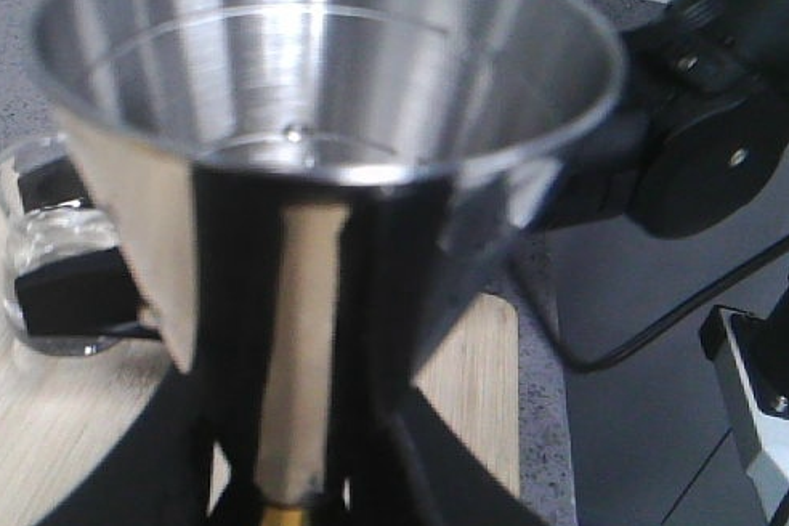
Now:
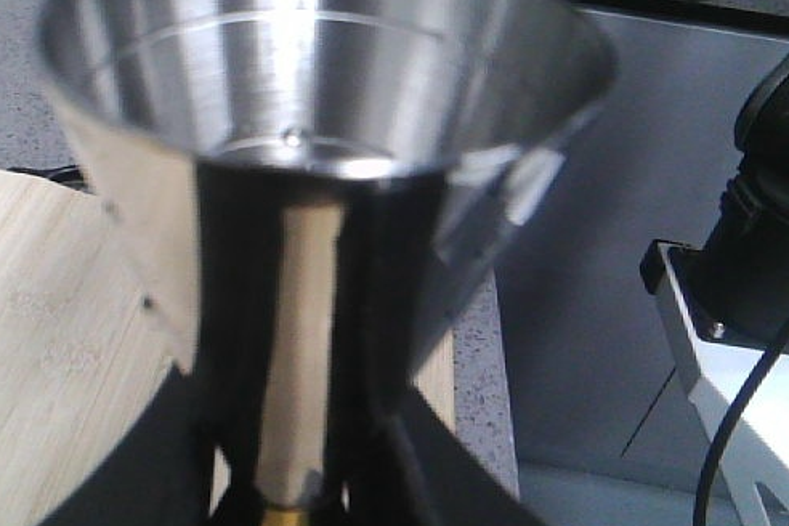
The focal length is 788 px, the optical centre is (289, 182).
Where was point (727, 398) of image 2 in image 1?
[787, 475]
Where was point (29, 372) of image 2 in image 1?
[101, 393]
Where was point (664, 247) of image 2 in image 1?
[726, 314]
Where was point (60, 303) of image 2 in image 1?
hidden
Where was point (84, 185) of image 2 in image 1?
hidden
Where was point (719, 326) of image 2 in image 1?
[781, 399]
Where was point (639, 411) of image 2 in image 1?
[683, 479]
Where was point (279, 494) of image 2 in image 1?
moved
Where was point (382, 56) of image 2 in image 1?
moved
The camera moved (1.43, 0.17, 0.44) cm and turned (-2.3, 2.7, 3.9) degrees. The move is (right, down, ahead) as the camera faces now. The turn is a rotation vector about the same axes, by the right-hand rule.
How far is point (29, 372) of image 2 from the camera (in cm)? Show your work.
Match in image 1: (101, 393)
Lens distortion: small
Without the rotation = (101, 393) rotated by (2.3, -2.7, -3.9) degrees = (77, 375)
Parallax in x = 77 - 29 = 48 px
Pixels from centre = 77 - 289 = -212 px
Depth = (focal length × move right - pixels from centre × move ahead) / parallax = (788 × 1.43 - (-212) × 0.44) / 48 = (1126.84 - (-93.28)) / 48 = 1220.12 / 48 = 25.4 cm
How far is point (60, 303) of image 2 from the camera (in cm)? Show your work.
Match in image 1: hidden, so can't triangulate
Depth ≈ 28.8 cm
